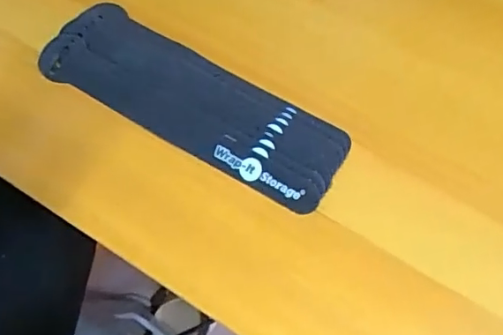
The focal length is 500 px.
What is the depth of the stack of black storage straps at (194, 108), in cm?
30.9
